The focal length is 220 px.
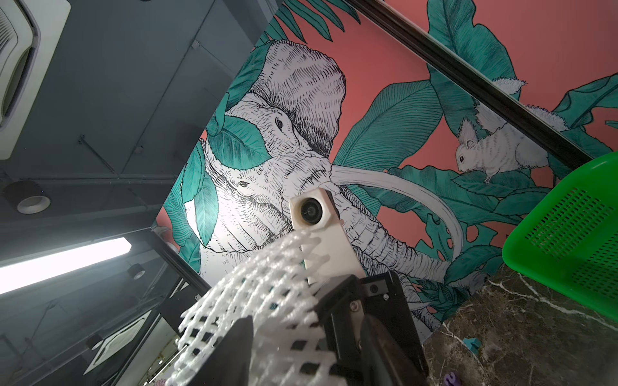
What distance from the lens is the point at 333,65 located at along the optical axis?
0.645 meters

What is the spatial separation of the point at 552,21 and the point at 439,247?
1.637 feet

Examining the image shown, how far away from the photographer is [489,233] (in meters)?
0.612

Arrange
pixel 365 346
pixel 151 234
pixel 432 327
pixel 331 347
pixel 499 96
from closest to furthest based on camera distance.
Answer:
pixel 365 346, pixel 331 347, pixel 499 96, pixel 432 327, pixel 151 234

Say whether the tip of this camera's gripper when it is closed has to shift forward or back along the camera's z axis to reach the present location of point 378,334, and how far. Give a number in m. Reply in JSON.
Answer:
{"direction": "back", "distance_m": 0.020}

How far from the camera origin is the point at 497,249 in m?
0.611

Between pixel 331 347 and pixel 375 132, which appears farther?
pixel 375 132

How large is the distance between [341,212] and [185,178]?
0.561 m

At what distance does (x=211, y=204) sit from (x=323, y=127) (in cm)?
46.1

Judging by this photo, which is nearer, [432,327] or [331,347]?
[331,347]

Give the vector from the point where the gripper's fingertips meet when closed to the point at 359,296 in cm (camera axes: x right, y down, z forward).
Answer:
(3.7, 1.4, 5.8)

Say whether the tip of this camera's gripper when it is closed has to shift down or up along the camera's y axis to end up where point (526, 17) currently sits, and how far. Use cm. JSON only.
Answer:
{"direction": "up", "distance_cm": 36.0}

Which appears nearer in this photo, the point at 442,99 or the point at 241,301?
the point at 241,301

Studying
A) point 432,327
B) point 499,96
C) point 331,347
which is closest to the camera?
point 331,347

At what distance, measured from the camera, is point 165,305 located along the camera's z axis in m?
0.790

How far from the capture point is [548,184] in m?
0.577

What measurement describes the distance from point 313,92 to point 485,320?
70.9 centimetres

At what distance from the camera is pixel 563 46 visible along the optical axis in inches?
15.42

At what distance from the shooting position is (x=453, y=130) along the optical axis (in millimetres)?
608

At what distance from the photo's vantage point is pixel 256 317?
0.099m

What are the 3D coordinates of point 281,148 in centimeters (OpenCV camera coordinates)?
(-7.9, -14.9, 69.8)

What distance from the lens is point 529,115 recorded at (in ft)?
1.806

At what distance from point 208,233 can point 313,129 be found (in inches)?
20.09

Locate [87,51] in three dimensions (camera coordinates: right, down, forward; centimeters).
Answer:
(-180.5, -113.5, 178.8)

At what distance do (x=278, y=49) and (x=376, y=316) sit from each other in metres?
0.731

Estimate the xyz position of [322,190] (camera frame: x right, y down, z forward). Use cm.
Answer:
(1.5, -0.6, 19.5)

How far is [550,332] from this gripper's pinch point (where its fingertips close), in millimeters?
553
